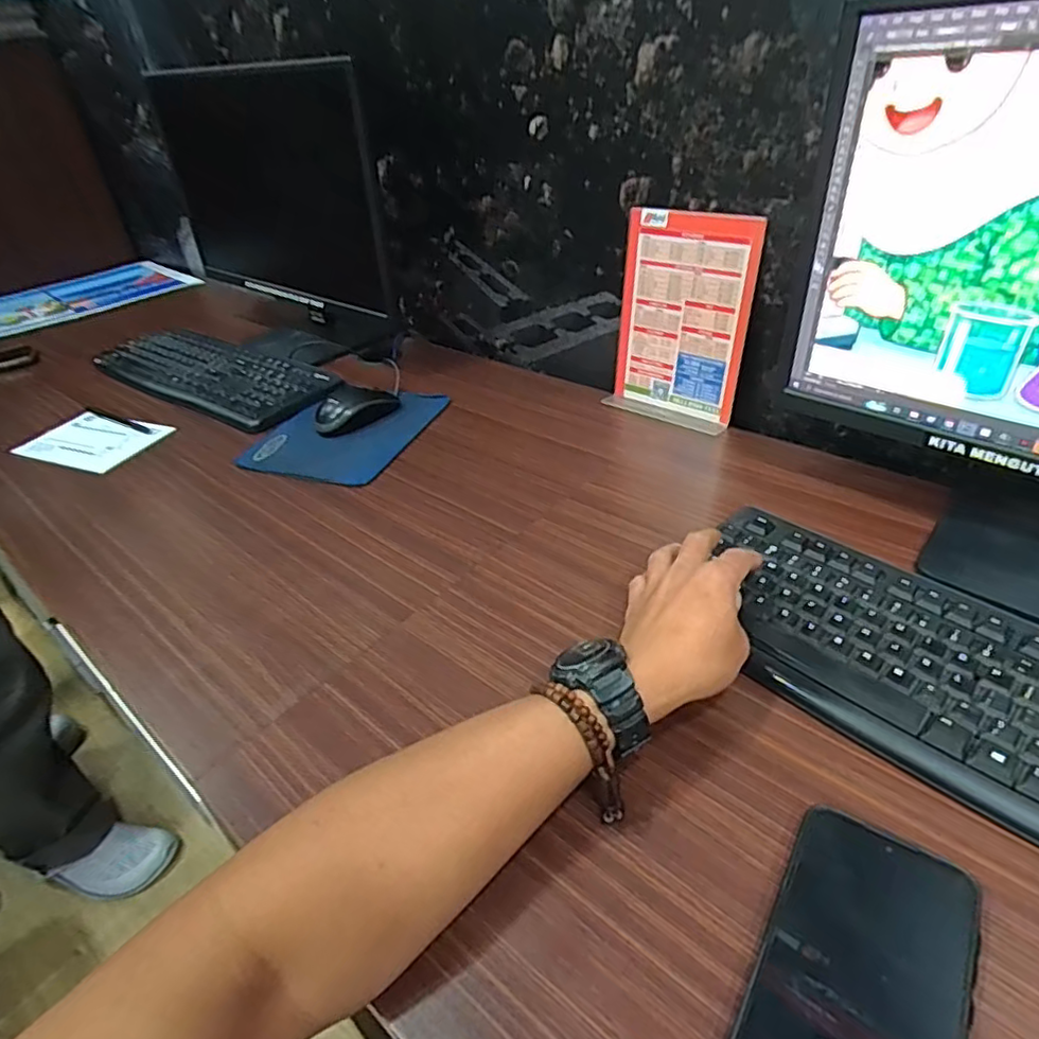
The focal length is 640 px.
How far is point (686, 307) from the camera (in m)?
0.671
